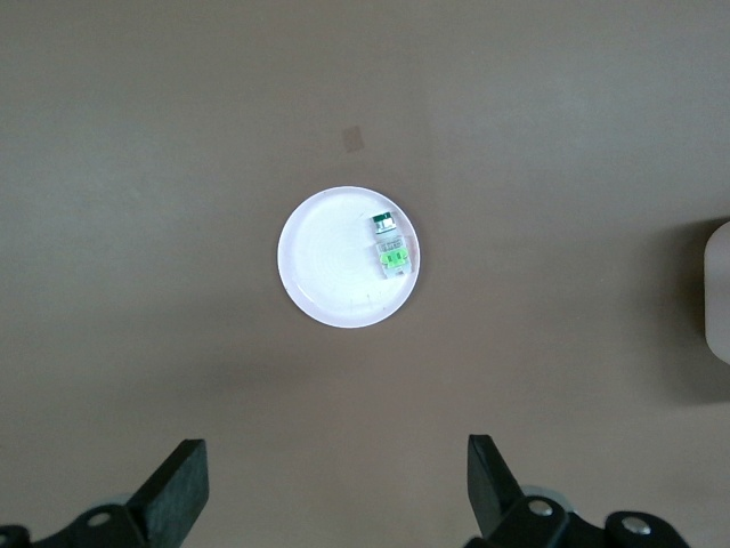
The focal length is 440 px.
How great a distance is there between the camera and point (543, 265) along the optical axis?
58.4cm

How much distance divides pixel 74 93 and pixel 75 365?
1.211 feet

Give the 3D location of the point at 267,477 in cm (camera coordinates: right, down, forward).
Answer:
(-14.8, 29.0, 64.2)

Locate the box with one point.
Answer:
(719, 291)

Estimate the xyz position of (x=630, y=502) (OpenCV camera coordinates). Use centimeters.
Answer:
(37.9, 32.4, 63.5)

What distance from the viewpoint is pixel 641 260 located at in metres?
0.580

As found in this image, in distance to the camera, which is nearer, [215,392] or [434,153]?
[434,153]

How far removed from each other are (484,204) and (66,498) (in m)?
0.740

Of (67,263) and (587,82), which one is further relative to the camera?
(67,263)

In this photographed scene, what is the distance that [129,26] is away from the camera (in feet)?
1.801

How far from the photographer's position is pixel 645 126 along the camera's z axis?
0.553m

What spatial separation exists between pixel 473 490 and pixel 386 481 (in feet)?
1.785

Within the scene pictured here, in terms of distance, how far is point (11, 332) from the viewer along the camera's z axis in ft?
2.022

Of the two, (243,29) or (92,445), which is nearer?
(243,29)

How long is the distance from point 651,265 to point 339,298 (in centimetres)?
41.6

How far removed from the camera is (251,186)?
22.71 inches

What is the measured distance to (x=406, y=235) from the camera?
1.875 feet

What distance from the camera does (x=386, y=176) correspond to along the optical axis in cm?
57.1
